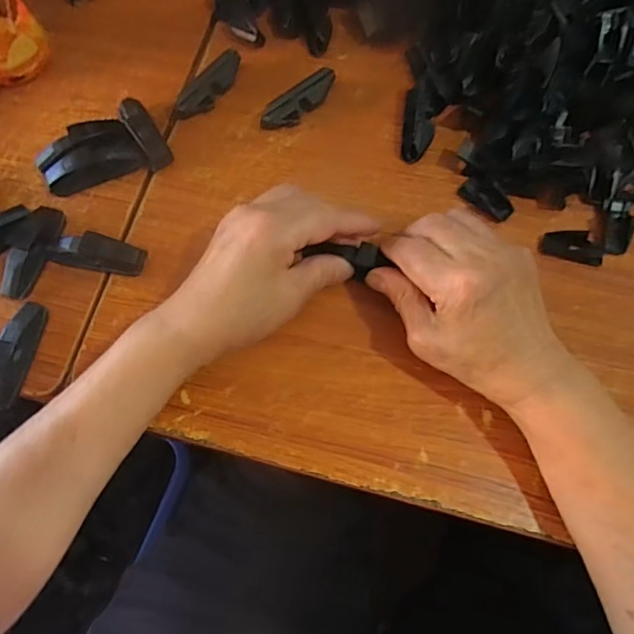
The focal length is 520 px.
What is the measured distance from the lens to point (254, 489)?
417 millimetres

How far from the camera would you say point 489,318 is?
29.4 cm

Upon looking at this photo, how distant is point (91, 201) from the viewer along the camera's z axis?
398mm

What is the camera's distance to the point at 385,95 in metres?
0.44

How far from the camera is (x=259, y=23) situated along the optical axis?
0.46m

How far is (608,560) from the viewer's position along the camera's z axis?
29.3 cm

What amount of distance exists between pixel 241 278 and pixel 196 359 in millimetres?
56

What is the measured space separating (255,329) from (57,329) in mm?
157

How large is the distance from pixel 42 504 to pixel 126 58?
376 mm

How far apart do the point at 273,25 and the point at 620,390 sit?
0.41 m

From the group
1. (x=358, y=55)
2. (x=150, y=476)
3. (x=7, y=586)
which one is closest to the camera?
(x=7, y=586)

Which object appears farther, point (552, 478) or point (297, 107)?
point (297, 107)

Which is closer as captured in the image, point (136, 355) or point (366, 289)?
point (136, 355)

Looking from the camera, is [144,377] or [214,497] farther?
[214,497]

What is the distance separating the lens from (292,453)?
1.092 ft

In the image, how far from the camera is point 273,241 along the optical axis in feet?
0.99

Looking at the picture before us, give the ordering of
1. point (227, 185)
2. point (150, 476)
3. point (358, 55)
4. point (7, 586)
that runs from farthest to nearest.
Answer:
point (150, 476)
point (358, 55)
point (227, 185)
point (7, 586)

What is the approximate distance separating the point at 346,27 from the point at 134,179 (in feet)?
0.76

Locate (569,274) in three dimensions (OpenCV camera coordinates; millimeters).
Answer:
(180, -31, 383)

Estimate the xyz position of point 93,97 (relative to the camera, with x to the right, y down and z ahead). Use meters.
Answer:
(-0.195, -0.191, 0.439)

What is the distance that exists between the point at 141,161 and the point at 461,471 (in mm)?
329

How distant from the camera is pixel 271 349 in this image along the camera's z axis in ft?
1.17

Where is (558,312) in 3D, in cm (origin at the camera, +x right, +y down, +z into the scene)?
(16.8, -0.3, 37.5)
